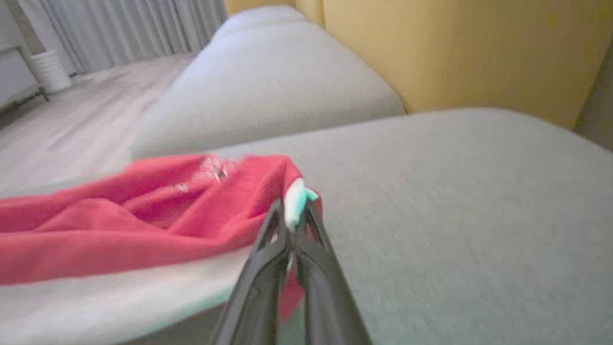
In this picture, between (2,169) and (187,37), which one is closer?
(2,169)

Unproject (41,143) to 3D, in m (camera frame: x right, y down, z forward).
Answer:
(-1.555, -0.175, 1.546)

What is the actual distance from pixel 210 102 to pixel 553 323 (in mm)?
584

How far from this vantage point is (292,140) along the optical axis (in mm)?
373

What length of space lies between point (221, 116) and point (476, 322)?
1.636 feet

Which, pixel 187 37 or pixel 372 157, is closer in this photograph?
pixel 372 157

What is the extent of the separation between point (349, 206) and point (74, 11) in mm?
4107

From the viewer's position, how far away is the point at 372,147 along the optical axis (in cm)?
32.4

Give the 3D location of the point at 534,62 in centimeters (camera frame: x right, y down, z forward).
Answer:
(36.8, -17.8, 47.4)

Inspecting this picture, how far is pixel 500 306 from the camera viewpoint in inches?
6.41

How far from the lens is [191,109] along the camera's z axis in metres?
0.570

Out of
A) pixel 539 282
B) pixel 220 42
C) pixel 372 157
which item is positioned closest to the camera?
pixel 539 282

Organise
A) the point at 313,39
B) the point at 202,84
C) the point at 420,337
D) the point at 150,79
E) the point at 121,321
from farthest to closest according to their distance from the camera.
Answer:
the point at 150,79, the point at 313,39, the point at 202,84, the point at 420,337, the point at 121,321

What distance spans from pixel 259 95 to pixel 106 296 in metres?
0.495

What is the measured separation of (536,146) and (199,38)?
11.955 ft

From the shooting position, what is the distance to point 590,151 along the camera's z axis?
29.5cm

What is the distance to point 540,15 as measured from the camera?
433 mm

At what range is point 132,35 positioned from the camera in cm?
313.3

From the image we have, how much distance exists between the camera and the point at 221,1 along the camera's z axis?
3104mm

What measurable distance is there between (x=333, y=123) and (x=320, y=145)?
19.5cm

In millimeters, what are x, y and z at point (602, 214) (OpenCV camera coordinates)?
(222, 32, 214)

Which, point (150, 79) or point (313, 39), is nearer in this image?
point (313, 39)

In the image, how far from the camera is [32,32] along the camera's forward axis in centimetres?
242.1
